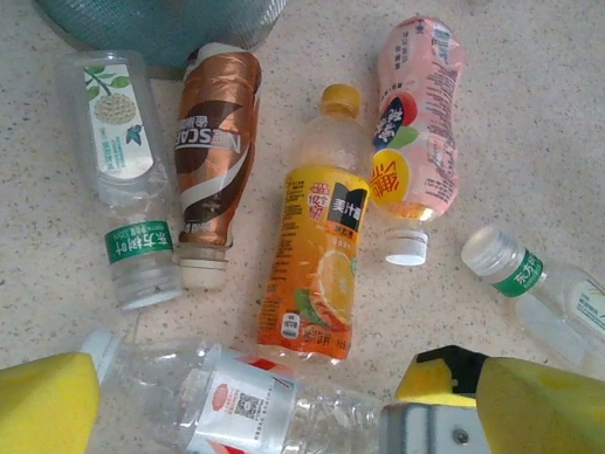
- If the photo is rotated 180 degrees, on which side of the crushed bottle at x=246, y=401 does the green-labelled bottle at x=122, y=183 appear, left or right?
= right
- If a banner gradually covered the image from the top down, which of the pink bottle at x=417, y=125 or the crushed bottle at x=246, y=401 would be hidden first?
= the pink bottle
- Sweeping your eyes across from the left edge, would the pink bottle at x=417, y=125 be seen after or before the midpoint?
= after
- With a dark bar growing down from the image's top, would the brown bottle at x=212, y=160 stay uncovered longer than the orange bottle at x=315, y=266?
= no
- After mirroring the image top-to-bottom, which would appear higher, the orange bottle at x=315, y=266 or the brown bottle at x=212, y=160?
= the orange bottle
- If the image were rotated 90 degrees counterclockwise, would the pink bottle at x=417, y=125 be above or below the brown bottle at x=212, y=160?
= above
